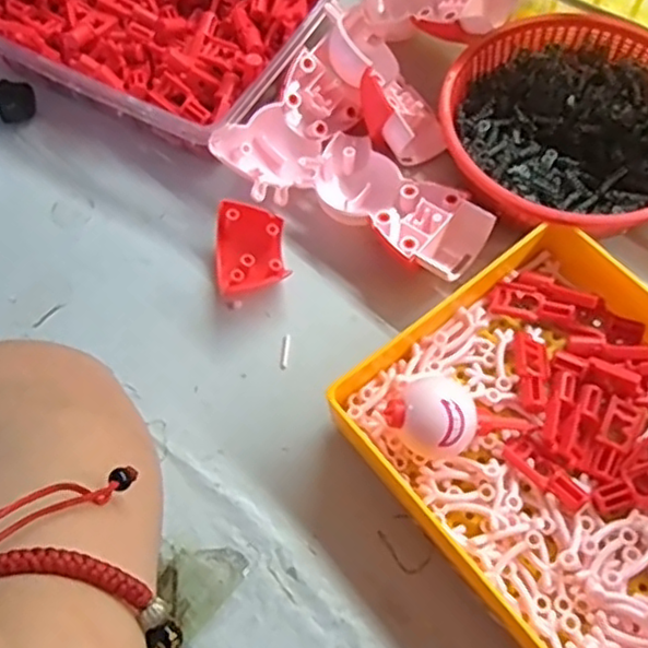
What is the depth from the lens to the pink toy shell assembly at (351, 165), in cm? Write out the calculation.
Opposite edges: (267, 103), (455, 280)
Real span across the view: about 14.2 cm
Span in the image = sqrt((455 - 267)^2 + (280 - 103)^2) = 258 px
Focal length: about 700 px
Depth = focal length * real span / span in the image = 700 * 14.2 / 258 = 38.5 cm
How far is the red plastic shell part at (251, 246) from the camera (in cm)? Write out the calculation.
Opposite edges: (235, 200), (235, 304)
Real span across the view: about 5.5 cm
Span in the image = 304 - 200 = 104 px
Depth = focal length * real span / span in the image = 700 * 5.5 / 104 = 37.0 cm
